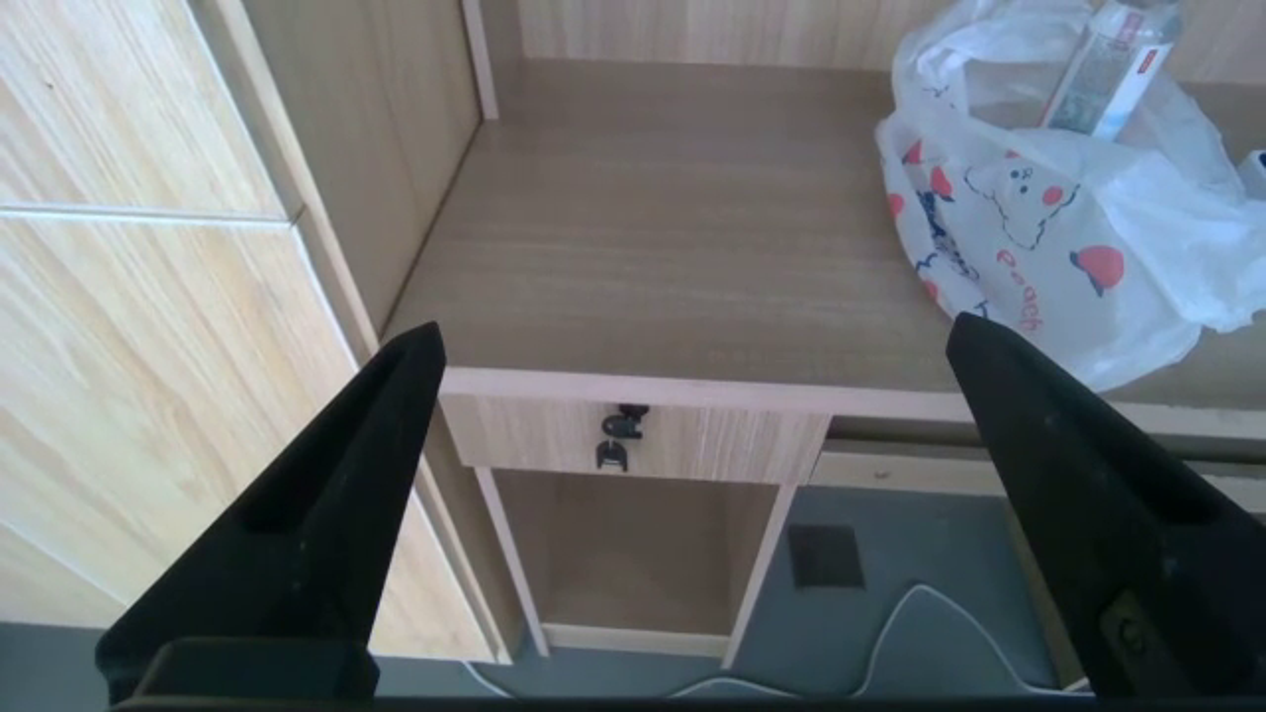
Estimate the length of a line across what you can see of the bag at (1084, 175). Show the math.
True size ≈ 23.8 cm
Opposite edges: (924, 284), (1193, 102)
Apparent size = sqrt((1193 - 924)^2 + (284 - 102)^2) = 325 px
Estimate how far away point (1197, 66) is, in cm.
68.9
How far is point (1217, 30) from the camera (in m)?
0.662
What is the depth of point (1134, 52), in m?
0.436
